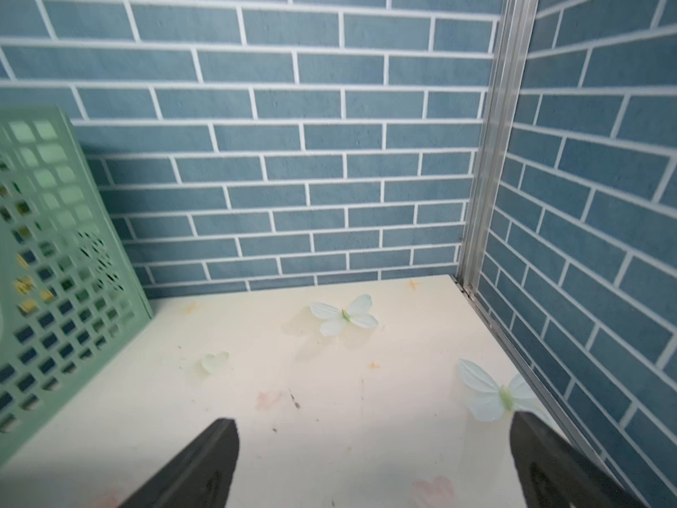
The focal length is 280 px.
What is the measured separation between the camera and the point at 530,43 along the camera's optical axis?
0.380 meters

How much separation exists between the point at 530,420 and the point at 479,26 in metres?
0.498

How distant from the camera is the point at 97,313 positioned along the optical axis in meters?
0.412

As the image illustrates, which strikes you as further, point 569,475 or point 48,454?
point 48,454

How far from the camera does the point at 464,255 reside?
21.40 inches

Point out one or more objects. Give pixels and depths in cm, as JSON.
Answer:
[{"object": "mint-green file organizer", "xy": [43, 263], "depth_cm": 35.0}]

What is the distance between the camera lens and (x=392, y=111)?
440 mm

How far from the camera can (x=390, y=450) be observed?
277 mm

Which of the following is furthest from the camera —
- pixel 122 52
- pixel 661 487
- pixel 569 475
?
pixel 122 52

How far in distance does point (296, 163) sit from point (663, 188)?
428mm

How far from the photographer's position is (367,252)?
21.26 inches

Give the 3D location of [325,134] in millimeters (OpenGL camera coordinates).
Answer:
(-17, 170, -447)

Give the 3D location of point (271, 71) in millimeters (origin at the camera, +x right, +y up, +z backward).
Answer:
(-89, 231, -408)

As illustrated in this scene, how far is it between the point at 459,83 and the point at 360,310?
36.7 cm

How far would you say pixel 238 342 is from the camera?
16.53 inches

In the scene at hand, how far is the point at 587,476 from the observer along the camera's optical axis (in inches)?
2.34

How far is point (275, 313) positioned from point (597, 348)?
43.0cm

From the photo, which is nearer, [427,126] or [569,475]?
[569,475]
